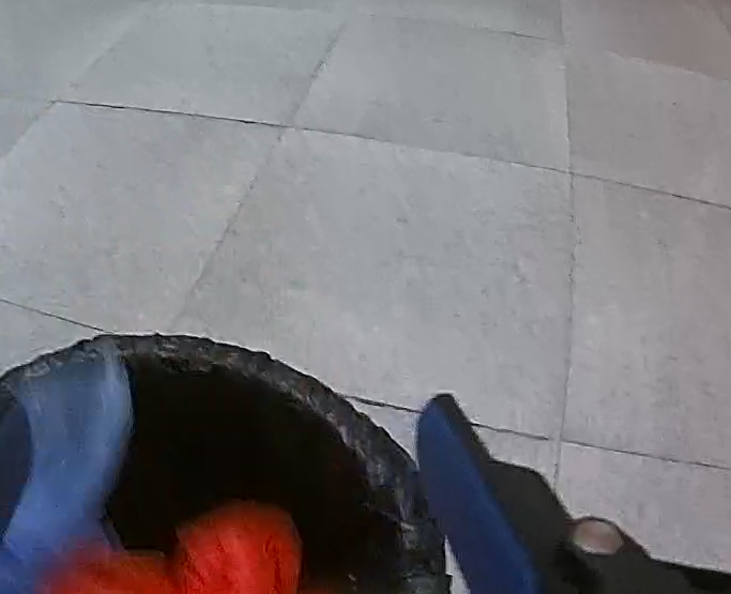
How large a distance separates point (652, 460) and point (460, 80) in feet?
2.603

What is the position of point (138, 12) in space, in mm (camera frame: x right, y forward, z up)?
(-530, 1413, 691)

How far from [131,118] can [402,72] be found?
0.524 metres

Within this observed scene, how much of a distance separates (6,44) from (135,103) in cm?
53.2

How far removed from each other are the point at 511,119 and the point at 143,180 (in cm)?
64.1

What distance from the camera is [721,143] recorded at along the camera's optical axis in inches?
43.31

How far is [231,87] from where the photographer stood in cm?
117.1

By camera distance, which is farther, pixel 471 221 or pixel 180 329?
pixel 471 221

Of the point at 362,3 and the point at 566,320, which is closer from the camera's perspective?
the point at 566,320

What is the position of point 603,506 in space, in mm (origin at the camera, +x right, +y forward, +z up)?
(266, 660, -227)

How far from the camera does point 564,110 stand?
1145 mm

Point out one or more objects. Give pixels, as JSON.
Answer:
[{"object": "red plastic bag", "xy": [224, 587]}, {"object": "blue bag", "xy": [52, 485]}]

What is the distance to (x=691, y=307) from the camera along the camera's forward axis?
84.3 centimetres

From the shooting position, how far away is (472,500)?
0.094 meters

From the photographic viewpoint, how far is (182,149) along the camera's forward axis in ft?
3.419

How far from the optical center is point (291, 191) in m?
0.977

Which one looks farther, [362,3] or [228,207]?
[362,3]

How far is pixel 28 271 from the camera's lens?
85.2 centimetres
